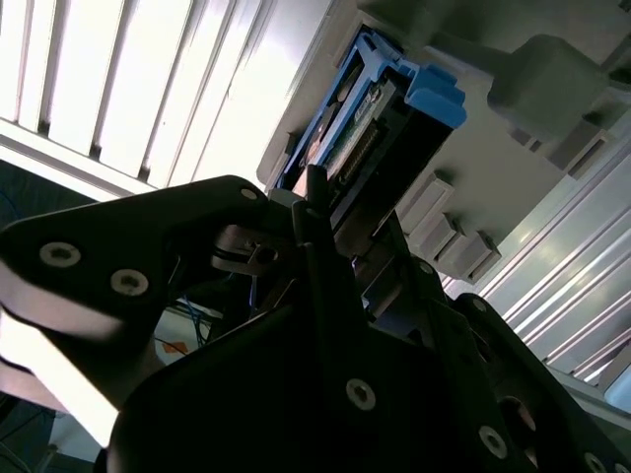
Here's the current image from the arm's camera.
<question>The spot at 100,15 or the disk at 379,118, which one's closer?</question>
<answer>the disk at 379,118</answer>
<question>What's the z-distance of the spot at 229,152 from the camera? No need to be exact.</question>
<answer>about 30 centimeters</answer>
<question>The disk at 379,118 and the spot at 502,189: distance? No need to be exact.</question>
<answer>about 21 centimeters</answer>
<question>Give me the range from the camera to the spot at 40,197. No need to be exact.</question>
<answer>about 128 centimeters</answer>
